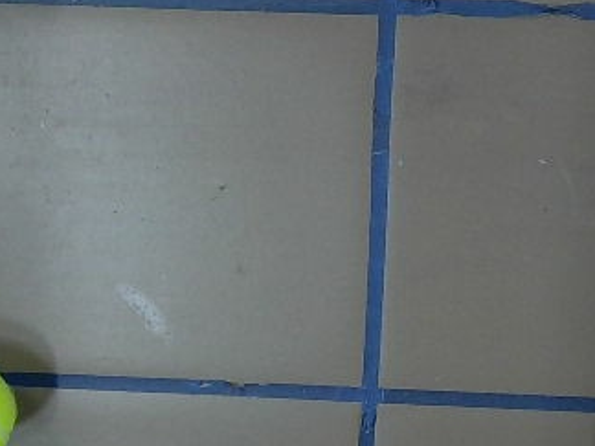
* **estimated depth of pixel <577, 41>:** 46.5 centimeters
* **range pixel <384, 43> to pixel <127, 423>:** 29.0 centimeters
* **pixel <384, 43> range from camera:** 47.7 centimeters
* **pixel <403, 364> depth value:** 52.9 centimeters
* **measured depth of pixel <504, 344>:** 51.9 centimeters
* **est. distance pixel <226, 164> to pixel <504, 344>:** 20.1 centimeters
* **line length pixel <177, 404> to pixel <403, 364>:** 14.5 centimeters
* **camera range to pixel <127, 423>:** 55.9 centimeters
